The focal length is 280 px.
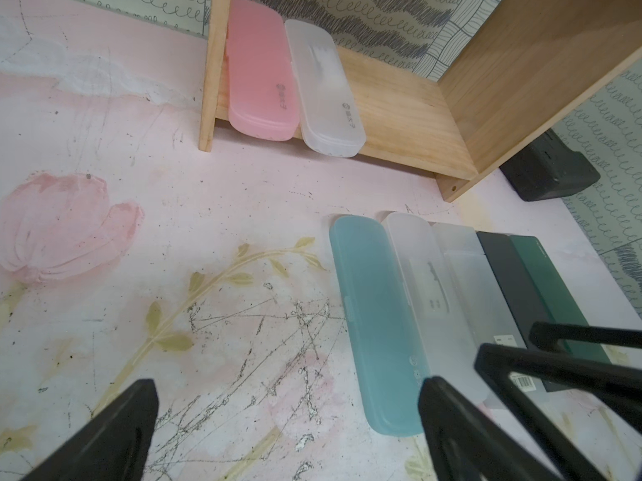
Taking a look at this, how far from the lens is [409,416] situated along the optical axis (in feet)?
0.892

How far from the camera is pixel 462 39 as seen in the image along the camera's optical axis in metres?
0.567

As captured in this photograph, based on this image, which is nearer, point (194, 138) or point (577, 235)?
point (194, 138)

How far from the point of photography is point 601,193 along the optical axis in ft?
2.226

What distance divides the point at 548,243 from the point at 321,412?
523 mm

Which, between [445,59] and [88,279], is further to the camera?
[445,59]

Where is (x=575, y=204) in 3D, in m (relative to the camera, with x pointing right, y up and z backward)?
(0.578, 0.079, -0.715)

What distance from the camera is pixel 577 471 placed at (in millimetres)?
129

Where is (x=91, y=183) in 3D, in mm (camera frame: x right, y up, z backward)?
(-227, 53, -251)

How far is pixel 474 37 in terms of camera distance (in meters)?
0.466

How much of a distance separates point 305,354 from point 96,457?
218 millimetres

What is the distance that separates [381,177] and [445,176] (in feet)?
0.388

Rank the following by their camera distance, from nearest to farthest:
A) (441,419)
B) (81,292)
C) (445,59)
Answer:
1. (441,419)
2. (81,292)
3. (445,59)

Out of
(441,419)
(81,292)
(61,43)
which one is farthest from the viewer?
(61,43)

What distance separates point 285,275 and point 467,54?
0.448 meters

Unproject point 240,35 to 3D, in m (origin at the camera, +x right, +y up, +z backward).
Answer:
(-0.097, 0.228, -0.318)

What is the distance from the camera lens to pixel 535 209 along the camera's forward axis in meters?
0.600

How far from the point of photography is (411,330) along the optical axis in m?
0.321

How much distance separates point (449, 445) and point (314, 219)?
0.916ft

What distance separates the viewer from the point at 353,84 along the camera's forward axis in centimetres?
40.7

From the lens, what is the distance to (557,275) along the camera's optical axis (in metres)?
0.470

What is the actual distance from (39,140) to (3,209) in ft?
0.258

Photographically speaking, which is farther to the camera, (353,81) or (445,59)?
(445,59)
